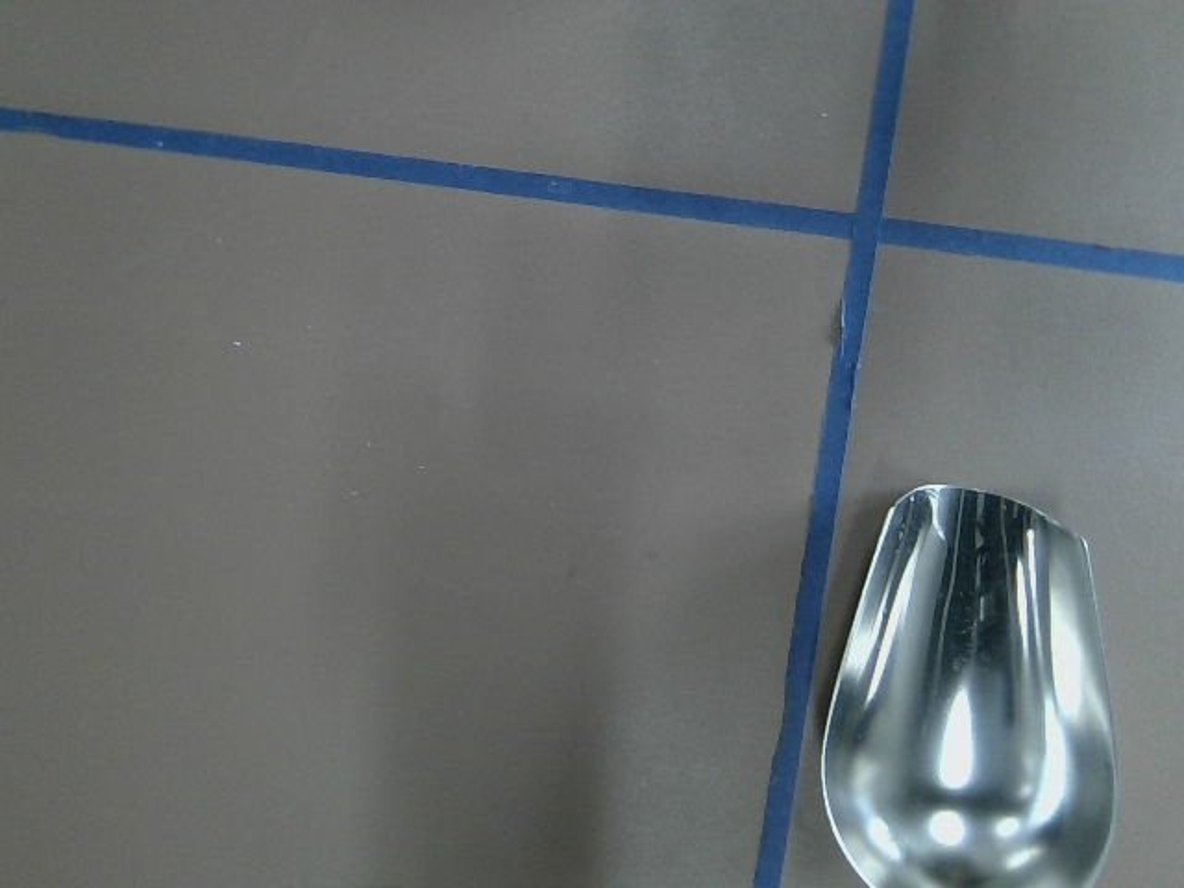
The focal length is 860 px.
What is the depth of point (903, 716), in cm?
31.0
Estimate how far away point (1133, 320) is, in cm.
32.1
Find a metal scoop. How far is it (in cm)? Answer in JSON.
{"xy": [968, 748], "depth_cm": 30.6}
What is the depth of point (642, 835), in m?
0.329
